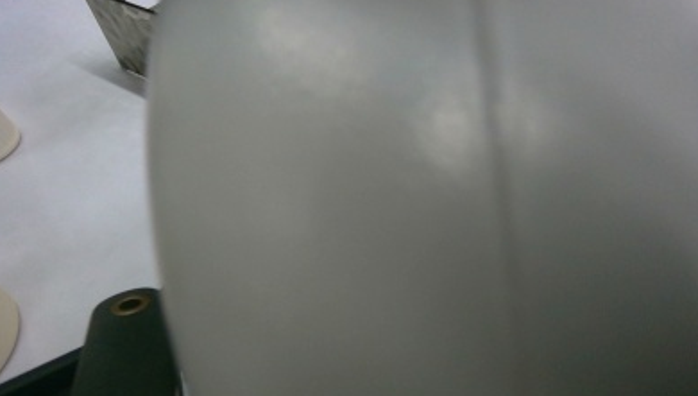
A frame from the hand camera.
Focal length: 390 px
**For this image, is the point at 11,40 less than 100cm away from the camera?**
Yep

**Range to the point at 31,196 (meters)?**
Close to 0.272m.

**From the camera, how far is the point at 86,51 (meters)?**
Depth: 0.387m.

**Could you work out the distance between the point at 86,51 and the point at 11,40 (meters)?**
Somewhere around 0.088m.

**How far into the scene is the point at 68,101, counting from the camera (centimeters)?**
I'd estimate 33.8cm.

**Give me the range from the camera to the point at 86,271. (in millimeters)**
234mm from the camera.

